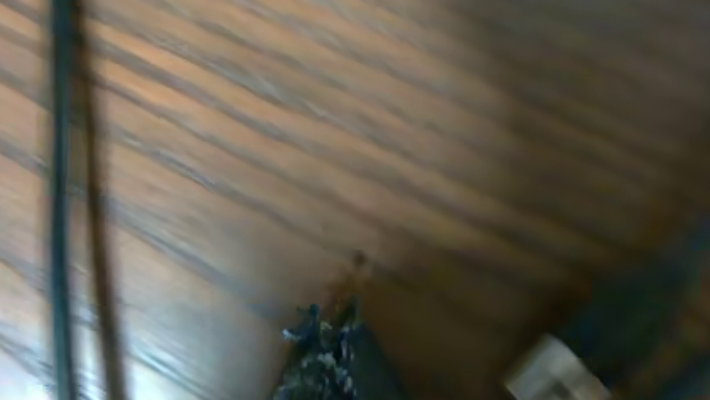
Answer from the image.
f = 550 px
What's the camera depth reading for the spot at x=478, y=313 (millimetres)? Format: JSON
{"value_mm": 104}
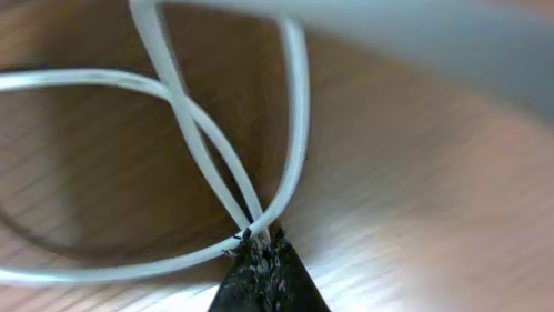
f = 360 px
What's the camera depth reading for the spot at x=550, y=138 (millimetres)? Format: JSON
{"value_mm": 109}
